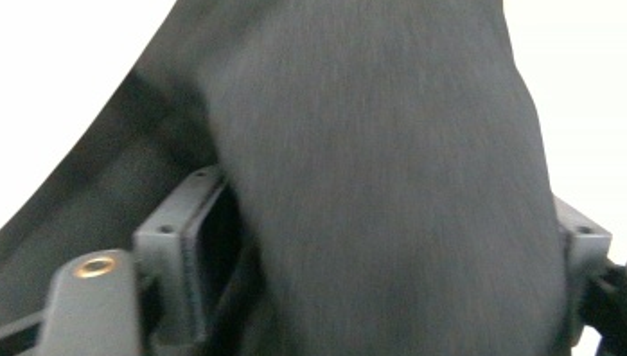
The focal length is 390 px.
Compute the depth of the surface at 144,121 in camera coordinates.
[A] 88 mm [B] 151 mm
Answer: [B] 151 mm
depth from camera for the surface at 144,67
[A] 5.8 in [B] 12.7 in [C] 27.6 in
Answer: [A] 5.8 in
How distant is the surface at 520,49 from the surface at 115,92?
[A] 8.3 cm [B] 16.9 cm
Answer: [B] 16.9 cm
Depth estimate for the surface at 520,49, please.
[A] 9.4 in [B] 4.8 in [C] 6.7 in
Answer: [C] 6.7 in
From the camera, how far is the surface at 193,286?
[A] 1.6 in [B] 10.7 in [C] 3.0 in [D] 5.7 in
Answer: [C] 3.0 in
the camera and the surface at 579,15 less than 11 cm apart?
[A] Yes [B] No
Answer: [B] No
